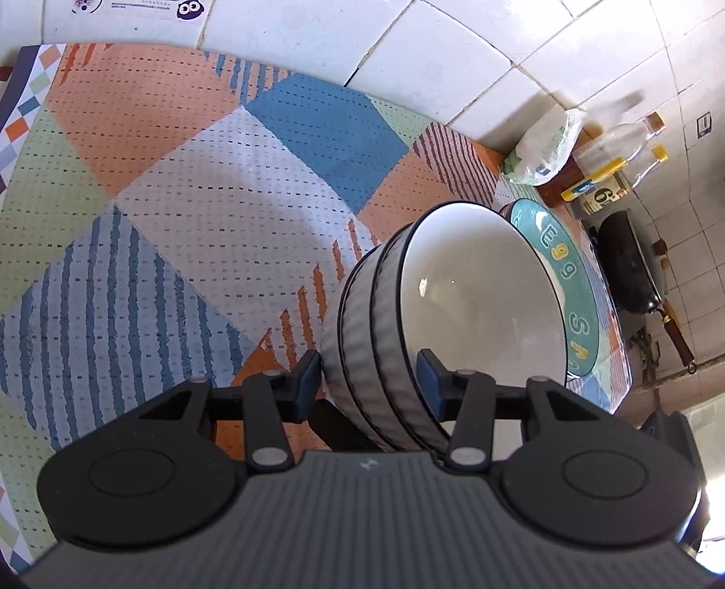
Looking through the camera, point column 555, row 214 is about 521 mm away.
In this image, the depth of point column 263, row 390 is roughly 89 mm.
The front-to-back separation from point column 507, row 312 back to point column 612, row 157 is 217 mm.
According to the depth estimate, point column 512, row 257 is 178 mm from the camera.
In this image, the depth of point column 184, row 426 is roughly 65 mm.
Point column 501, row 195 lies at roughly 409 mm from the camera.
